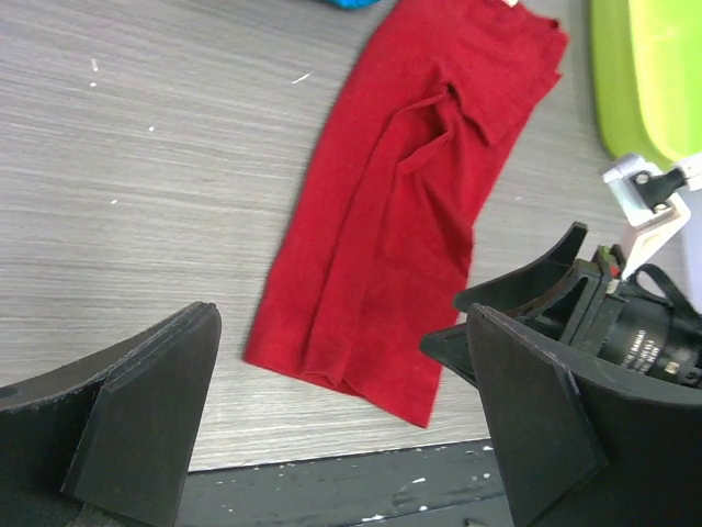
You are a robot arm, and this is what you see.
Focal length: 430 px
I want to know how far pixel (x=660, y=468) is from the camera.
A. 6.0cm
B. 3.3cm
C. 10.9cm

A. 6.0cm

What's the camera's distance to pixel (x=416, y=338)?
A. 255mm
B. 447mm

B. 447mm

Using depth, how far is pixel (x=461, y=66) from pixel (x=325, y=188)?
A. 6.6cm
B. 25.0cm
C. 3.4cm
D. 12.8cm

B. 25.0cm

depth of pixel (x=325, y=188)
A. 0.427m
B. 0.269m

A. 0.427m

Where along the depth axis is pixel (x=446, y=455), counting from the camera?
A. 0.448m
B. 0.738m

A. 0.448m

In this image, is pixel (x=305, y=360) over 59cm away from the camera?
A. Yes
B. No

B. No

